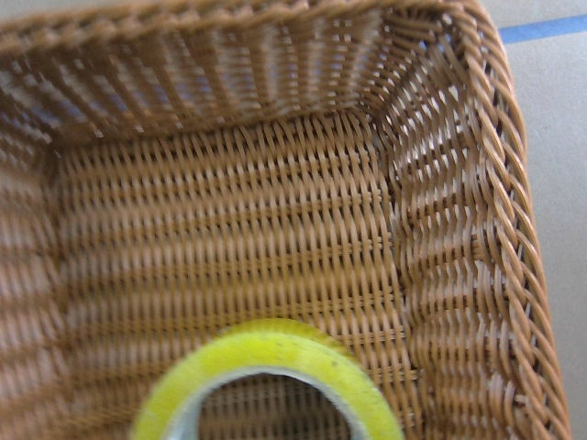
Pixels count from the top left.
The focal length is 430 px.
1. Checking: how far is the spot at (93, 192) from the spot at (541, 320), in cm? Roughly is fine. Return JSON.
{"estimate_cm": 22}
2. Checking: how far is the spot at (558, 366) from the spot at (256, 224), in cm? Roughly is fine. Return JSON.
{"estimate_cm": 15}
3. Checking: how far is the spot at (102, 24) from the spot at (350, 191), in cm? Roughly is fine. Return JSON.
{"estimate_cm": 14}
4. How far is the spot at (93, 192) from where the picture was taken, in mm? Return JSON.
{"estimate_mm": 228}
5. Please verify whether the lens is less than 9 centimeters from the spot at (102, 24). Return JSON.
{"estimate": false}
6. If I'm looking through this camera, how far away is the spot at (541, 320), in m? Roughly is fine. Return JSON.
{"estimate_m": 0.17}
